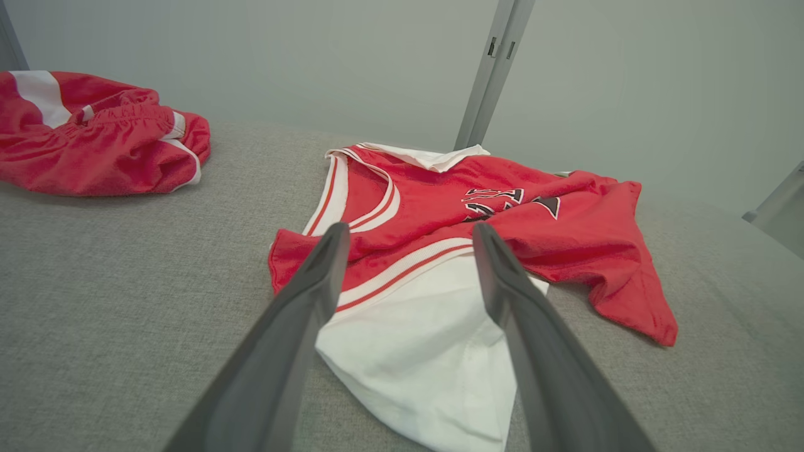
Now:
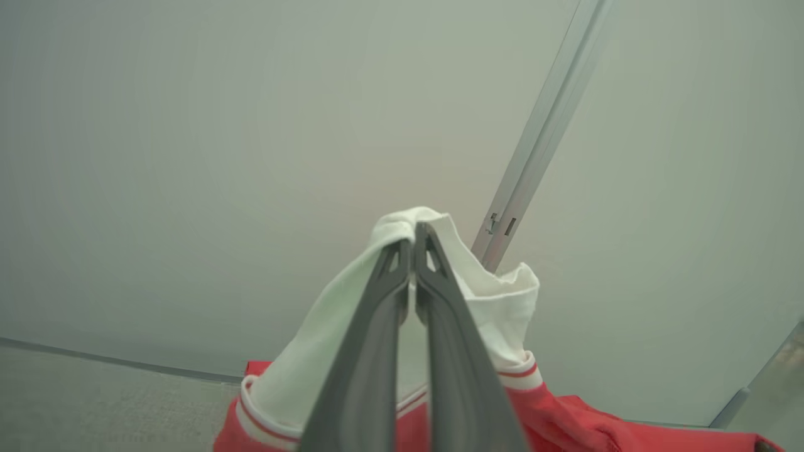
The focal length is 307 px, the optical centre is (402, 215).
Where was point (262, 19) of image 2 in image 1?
out of view
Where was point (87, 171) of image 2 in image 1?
[199, 31]
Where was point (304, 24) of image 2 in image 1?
out of view
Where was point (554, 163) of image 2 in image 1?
out of view
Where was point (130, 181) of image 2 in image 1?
[227, 34]
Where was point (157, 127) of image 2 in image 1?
out of view
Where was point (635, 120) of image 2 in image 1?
out of view
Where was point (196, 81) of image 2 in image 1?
out of view
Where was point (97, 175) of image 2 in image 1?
[206, 34]
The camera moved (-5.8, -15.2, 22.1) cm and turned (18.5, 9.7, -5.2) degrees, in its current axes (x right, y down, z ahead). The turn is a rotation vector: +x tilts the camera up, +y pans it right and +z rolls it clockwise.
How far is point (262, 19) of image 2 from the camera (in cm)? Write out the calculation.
Same point in image 1: out of view, so can't triangulate
Estimated depth ≈ 37.0 cm
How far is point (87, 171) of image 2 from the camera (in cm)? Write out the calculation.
Same point in image 1: (199, 31)
Lens distortion: too large to triangulate
Estimated depth ≈ 39.6 cm
